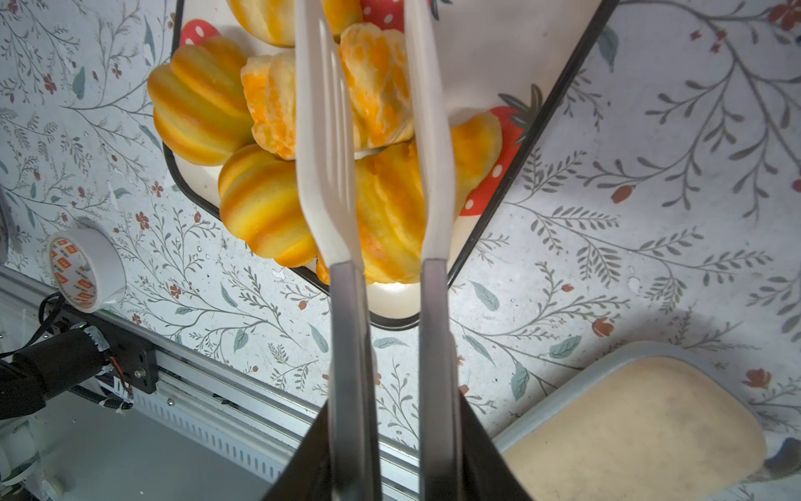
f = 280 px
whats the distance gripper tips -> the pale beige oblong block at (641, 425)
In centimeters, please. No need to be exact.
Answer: 15 centimeters
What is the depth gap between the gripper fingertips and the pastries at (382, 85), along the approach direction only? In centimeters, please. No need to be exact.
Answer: 10 centimeters
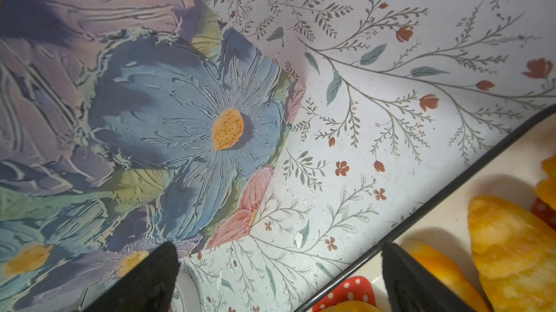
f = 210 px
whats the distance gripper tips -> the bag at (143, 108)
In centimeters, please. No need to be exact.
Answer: 11 centimeters
